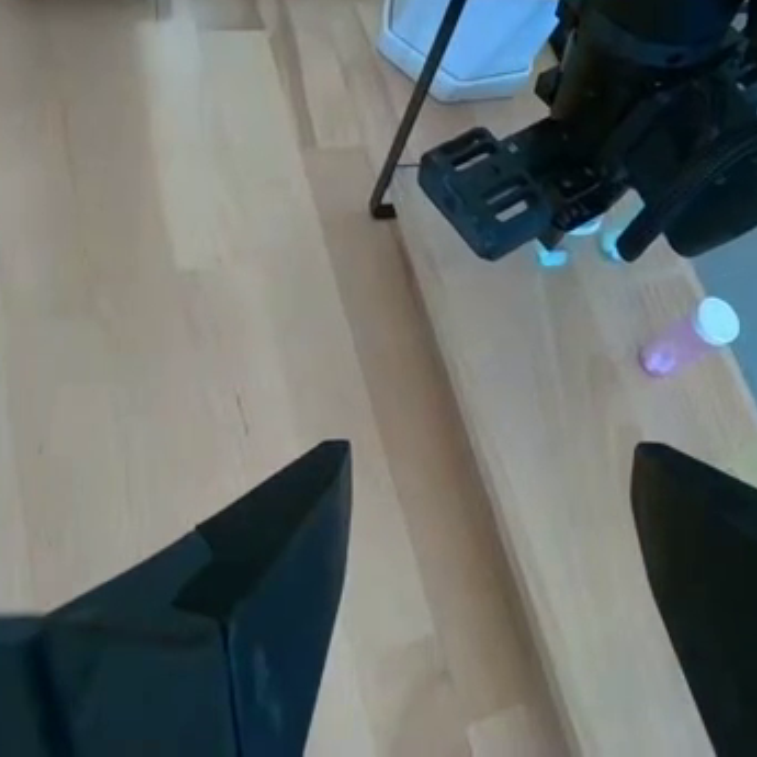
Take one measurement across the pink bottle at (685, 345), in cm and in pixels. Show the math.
Physical size ≈ 6.3 cm
Opposite edges: (650, 374), (731, 309)
Size in the image = √((731 − 650)² + (374 − 309)²) = 104 px
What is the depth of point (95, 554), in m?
0.348
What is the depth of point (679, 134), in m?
0.278
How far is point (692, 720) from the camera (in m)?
0.355
